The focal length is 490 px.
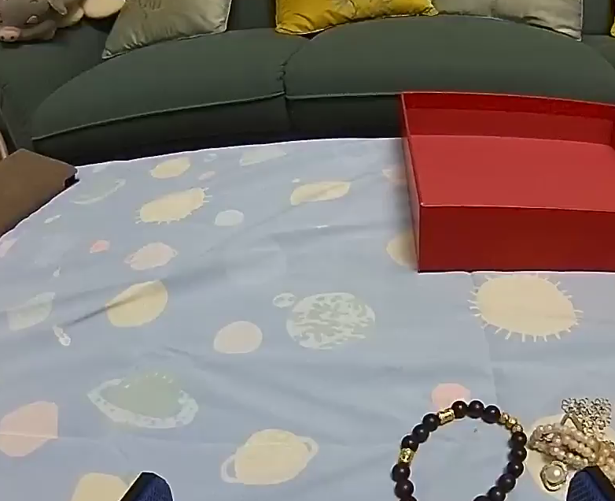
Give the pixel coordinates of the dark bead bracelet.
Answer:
(461, 461)

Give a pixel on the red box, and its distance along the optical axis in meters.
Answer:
[567, 241], 0.277 meters

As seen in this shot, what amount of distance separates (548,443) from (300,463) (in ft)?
0.379

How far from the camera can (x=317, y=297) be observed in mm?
302

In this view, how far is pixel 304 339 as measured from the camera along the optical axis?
273 millimetres

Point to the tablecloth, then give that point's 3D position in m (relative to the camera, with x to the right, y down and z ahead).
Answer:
(211, 363), at (-0.055, 0.062, 0.267)

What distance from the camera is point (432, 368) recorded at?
24.2 cm

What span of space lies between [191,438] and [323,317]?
10.5 centimetres

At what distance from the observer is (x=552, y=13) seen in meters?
1.086

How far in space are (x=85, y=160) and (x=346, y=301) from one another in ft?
3.579

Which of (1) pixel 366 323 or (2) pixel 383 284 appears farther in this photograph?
(2) pixel 383 284

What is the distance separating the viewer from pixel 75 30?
1.284 metres

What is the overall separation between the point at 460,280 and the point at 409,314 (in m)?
0.046

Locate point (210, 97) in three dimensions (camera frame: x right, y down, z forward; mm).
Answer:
(-215, -337, 1017)

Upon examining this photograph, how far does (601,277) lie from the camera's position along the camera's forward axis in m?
0.283

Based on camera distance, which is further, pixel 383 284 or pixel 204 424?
pixel 383 284

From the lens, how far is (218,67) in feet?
3.382

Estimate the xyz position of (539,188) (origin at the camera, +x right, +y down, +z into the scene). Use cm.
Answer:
(19.7, -6.0, 38.6)

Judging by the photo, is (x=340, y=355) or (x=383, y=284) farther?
(x=383, y=284)

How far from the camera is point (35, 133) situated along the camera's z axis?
1.138 metres
